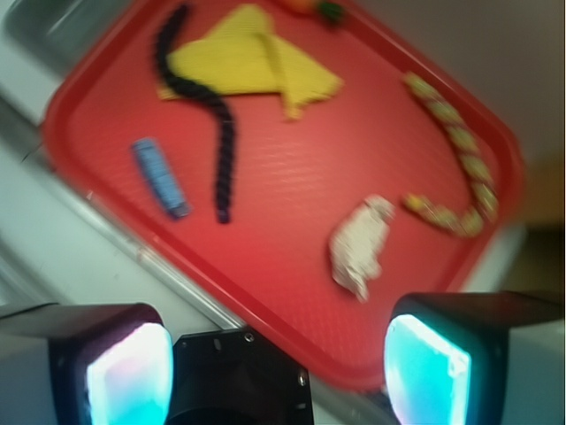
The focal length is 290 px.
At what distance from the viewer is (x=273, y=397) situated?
0.221 m

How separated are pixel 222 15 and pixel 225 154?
14.1 centimetres

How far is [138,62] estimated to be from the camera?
0.878 feet

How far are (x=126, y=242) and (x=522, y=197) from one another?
0.379 metres

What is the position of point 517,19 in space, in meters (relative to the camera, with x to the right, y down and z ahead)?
(0.267, -0.212, 0.269)

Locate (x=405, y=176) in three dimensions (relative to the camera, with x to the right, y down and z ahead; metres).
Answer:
(0.129, -0.038, 0.272)

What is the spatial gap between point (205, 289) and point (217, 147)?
12.7cm

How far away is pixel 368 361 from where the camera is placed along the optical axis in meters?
0.263

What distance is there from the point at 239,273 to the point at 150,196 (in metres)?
0.106

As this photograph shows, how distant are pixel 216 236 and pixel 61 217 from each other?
0.148 metres

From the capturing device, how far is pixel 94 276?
0.260 meters

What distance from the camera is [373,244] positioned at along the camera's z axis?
0.237 meters

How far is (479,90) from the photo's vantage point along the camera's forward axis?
27.7 centimetres

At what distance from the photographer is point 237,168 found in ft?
0.872

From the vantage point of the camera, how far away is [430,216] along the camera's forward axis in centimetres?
26.4

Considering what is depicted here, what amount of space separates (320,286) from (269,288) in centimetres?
4.7

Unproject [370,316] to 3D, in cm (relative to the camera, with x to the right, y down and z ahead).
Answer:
(9.4, 9.1, 26.5)

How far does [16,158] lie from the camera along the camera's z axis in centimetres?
26.1
